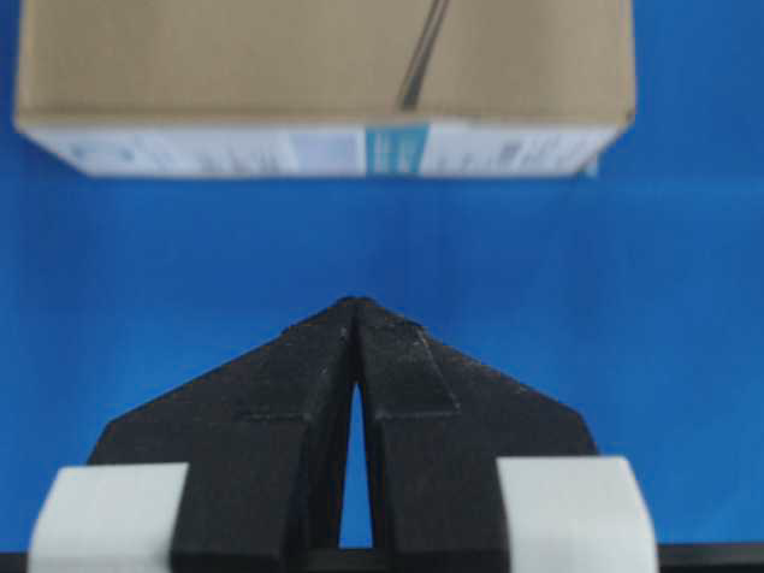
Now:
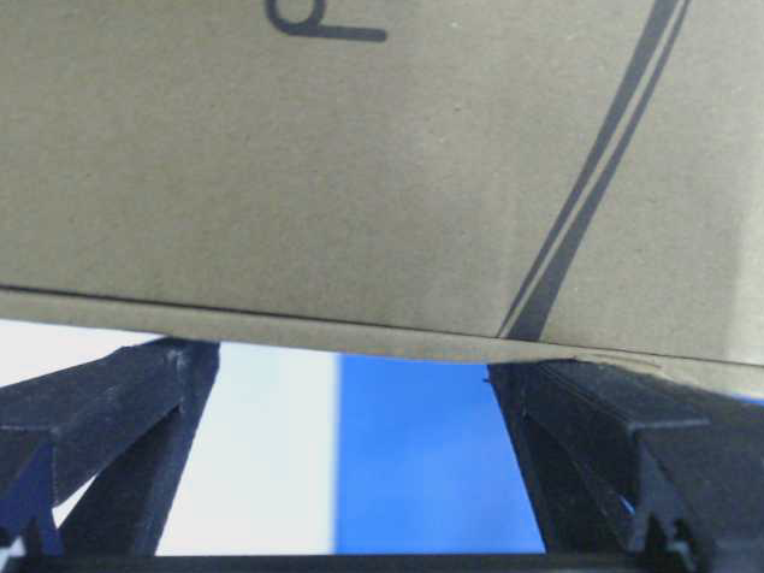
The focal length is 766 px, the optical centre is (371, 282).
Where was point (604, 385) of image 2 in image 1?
on the gripper
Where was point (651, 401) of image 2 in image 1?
on the gripper
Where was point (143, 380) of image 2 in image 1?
on the gripper
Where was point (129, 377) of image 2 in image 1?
on the gripper
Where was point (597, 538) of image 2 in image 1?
on the gripper
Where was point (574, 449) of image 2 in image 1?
on the gripper
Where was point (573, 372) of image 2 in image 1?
on the gripper
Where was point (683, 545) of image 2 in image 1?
on the gripper
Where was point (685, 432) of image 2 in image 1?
on the gripper
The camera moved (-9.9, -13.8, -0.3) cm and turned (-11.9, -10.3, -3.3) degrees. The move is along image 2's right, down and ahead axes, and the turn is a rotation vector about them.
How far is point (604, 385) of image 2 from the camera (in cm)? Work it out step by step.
In image 1: it moves with the camera, so can't triangulate
Depth by eye ≈ 11.0 cm
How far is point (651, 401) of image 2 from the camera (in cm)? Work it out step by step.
In image 1: it moves with the camera, so can't triangulate
Depth by eye ≈ 10.3 cm
